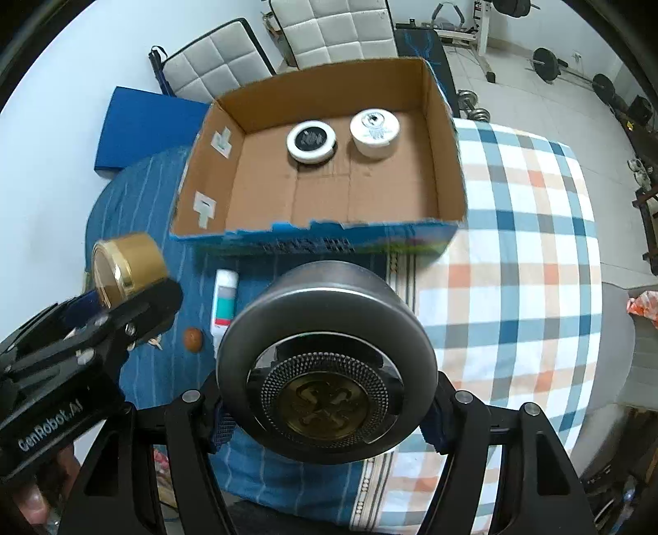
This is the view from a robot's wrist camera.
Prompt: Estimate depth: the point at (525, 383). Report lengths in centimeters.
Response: 21

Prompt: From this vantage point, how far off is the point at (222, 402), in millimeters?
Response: 89

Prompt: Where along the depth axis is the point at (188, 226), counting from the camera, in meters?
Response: 0.27

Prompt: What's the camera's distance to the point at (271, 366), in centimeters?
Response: 8

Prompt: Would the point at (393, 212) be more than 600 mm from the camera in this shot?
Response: no

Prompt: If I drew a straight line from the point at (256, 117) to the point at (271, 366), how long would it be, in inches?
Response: 15

